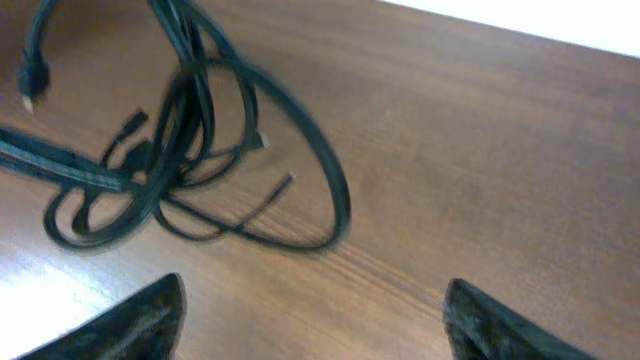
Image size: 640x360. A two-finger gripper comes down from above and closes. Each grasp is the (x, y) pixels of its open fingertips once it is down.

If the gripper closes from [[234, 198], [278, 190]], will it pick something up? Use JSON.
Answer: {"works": false, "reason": "misses"}

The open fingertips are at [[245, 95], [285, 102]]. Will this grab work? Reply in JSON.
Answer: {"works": false, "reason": "off_balance"}

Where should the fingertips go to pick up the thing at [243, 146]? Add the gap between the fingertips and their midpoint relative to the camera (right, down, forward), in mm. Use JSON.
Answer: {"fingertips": [[216, 150], [266, 119]], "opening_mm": 86, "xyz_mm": [-112, -64, 478]}

